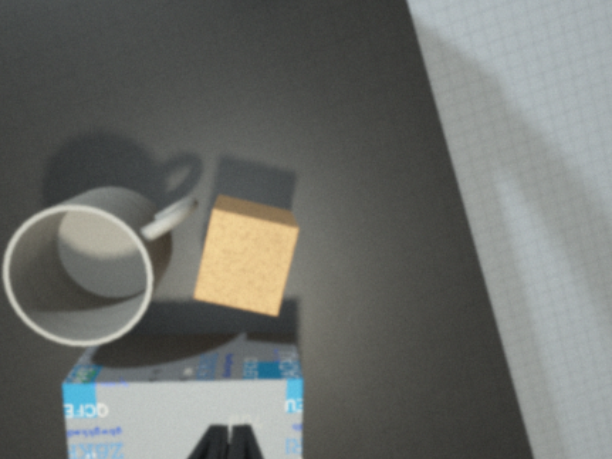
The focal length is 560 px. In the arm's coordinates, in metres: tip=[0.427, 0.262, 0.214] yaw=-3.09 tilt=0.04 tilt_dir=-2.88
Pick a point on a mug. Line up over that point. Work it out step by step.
Mug: at (91, 263)
Spot straight below the gripper: (242, 239)
Offset right in the image ≈ -0.121 m
Offset up in the image ≈ -0.034 m
Image right, in the arm's axes = (cos(yaw), sin(yaw)) = (cos(-3.09), sin(-3.09)) = (-0.999, -0.052)
Image up, in the arm's axes = (-sin(yaw), cos(yaw)) = (0.052, -0.999)
Move = offset right × image right + offset up × image up = -0.121 × (-0.999, -0.052) + (-0.034) × (0.052, -0.999) = (0.119, 0.040) m
Target = tip + move = (0.427, 0.262) + (0.119, 0.040) = (0.546, 0.302) m
Distance to move = √(0.119² + 0.040²) = 0.126 m
Lined up already (within 0.02 m)? 0.126 ≥ 0.02, so no
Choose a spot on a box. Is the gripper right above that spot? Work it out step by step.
Box: at (246, 255)
Spot straight below the gripper: (242, 239)
Offset right in the image ≈ 0.002 m
Offset up in the image ≈ -0.011 m
Image right, in the arm's axes = (cos(yaw), sin(yaw)) = (cos(-3.09), sin(-3.09)) = (-0.999, -0.052)
Image up, in the arm's axes = (-sin(yaw), cos(yaw)) = (0.052, -0.999)
Move = offset right × image right + offset up × image up = 0.002 × (-0.999, -0.052) + (-0.011) × (0.052, -0.999) = (-0.003, 0.011) m
Target = tip + move = (0.427, 0.262) + (-0.003, 0.011) = (0.424, 0.273) m
Distance to move = √((-0.003)² + 0.011²) = 0.011 m
Lined up (within 0.02 m)? 0.011 < 0.02, so yes
